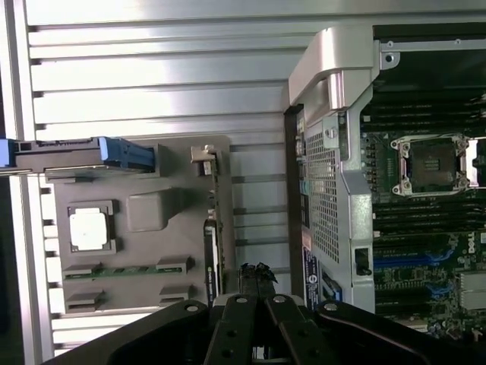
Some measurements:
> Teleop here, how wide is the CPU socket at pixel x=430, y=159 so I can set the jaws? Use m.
0.08
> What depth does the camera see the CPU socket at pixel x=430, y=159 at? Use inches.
14
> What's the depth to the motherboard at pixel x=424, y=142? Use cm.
36
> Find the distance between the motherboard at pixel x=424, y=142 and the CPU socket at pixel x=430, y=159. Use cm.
2
